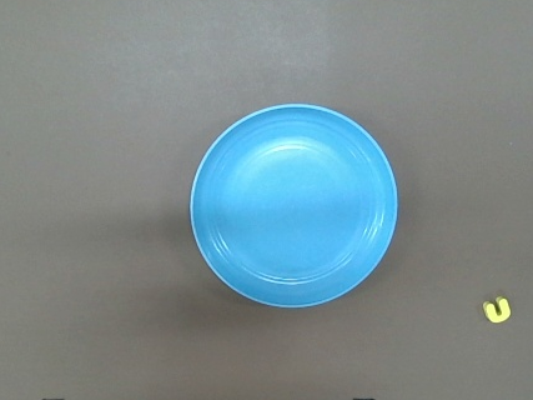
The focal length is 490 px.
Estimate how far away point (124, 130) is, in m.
0.47
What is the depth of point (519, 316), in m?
0.51
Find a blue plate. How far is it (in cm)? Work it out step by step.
Location: (293, 199)
Opposite edges: (191, 205), (396, 205)
Size in pixels = 396 − 191 = 205 px
Physical size ≈ 19.5 cm
Depth = focal length × physical size / size in pixels = 490 × 19.5 / 205 = 46.6 cm
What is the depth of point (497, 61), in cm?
45.6
